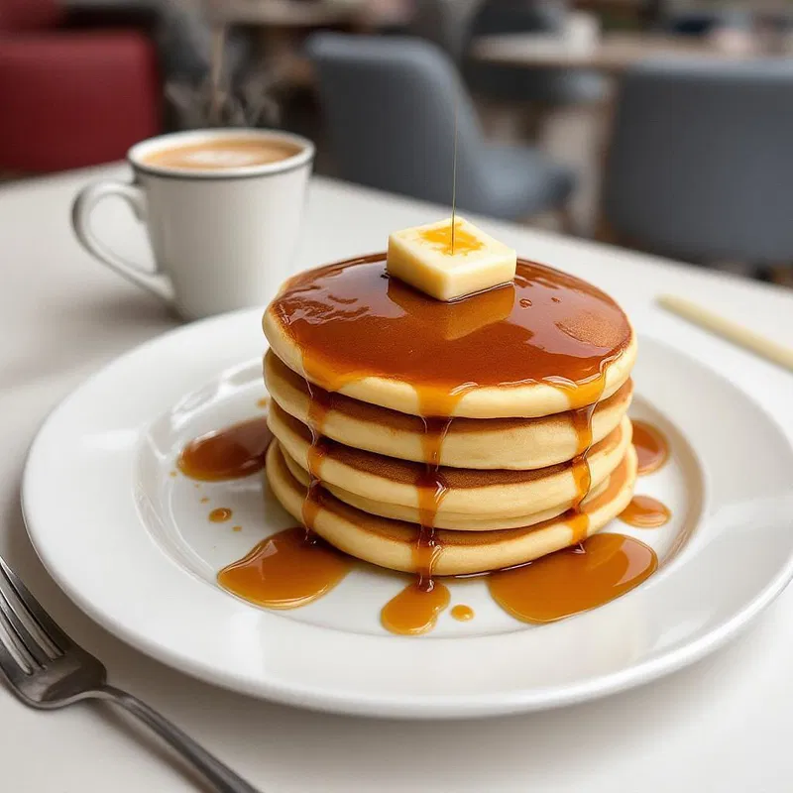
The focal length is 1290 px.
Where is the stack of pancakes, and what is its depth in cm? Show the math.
Position in the image: (448, 417)
Edges: (273, 399), (629, 432)
Size in the image = sqrt((629 - 273)**2 + (432 - 399)**2) = 358 px
True size ~ 11.4 cm
Distance = focal length * true size / size in the image = 1290 * 11.4 / 358 = 41.1 cm
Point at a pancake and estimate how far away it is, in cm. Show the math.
Position in the image: (450, 544)
Edges: (281, 503), (617, 514)
Size in the image = sqrt((617 - 281)**2 + (514 - 503)**2) = 336 px
True size ~ 10.8 cm
Distance = focal length * true size / size in the image = 1290 * 10.8 / 336 = 41.5 cm
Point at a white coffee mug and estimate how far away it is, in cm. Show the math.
Position in the image: (207, 222)
Edges: (78, 238), (302, 210)
Size in the image = sqrt((302 - 78)**2 + (238 - 210)**2) = 226 px
True size ~ 9.8 cm
Distance = focal length * true size / size in the image = 1290 * 9.8 / 226 = 55.9 cm
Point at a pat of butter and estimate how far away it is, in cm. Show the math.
Position in the image: (449, 262)
Edges: (388, 254), (515, 265)
Size in the image = sqrt((515 - 388)**2 + (265 - 254)**2) = 127 px
True size ~ 4.3 cm
Distance = focal length * true size / size in the image = 1290 * 4.3 / 127 = 43.7 cm
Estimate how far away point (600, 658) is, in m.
0.355
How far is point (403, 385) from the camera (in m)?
0.393
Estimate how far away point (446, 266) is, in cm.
42.7
